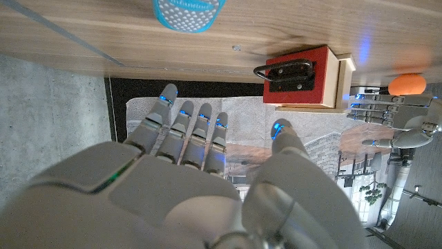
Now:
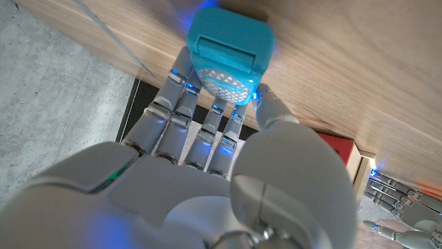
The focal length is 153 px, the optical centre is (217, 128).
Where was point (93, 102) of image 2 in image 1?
[73, 118]
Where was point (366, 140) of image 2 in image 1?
[339, 40]
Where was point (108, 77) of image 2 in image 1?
[76, 87]
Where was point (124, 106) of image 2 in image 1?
[106, 111]
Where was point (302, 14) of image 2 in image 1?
out of view
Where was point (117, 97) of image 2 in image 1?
[94, 104]
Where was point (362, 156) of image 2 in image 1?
[339, 60]
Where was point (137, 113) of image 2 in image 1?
[121, 112]
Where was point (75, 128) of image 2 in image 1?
[68, 149]
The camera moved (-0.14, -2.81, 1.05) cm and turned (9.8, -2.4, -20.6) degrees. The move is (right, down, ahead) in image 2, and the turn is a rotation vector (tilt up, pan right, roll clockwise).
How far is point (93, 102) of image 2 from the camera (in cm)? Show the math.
In image 1: (73, 118)
Lens distortion: small
Without the rotation = (73, 118) rotated by (-9.8, 2.4, 20.6) degrees = (95, 97)
Shift in y = 97 - 102 = -5 px, too small to triangulate
Estimated depth ~ 59.1 cm
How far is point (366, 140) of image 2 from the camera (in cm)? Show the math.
In image 1: (339, 40)
Lens distortion: small, but non-square pixels can throw off triangulation
Estimated depth ~ 23.1 cm
